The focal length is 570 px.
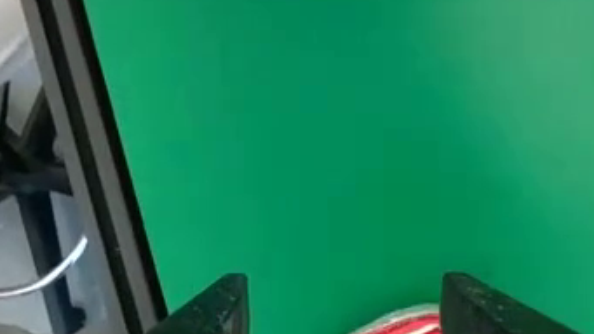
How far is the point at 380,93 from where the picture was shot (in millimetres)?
182

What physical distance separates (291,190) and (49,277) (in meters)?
0.87

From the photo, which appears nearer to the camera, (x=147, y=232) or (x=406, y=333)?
(x=406, y=333)

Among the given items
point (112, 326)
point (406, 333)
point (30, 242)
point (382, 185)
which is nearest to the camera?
point (406, 333)

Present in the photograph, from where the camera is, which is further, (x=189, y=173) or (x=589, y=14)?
(x=189, y=173)

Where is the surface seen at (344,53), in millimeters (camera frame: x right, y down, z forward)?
(15, -36, 185)

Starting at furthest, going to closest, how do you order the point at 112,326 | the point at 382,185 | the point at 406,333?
the point at 112,326, the point at 382,185, the point at 406,333

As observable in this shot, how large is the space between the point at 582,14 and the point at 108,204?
0.17 m

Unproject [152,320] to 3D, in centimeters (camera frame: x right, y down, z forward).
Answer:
(-5.3, 5.6, 20.3)

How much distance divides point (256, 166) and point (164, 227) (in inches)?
1.60

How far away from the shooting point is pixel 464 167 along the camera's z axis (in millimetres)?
177

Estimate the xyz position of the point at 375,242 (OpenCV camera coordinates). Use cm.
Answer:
(2.6, 2.5, 18.4)

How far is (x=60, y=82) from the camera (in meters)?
0.21

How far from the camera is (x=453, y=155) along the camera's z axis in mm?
178

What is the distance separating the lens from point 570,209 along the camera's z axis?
0.558ft

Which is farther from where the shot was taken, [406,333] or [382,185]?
[382,185]

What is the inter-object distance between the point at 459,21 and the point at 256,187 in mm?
83

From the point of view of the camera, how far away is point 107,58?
204mm

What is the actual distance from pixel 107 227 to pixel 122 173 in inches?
0.84

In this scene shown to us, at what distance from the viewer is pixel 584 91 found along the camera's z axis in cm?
16.8

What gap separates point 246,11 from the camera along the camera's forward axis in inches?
7.56

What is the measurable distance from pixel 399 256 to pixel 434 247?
1.1 cm

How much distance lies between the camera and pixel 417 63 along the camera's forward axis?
0.588ft
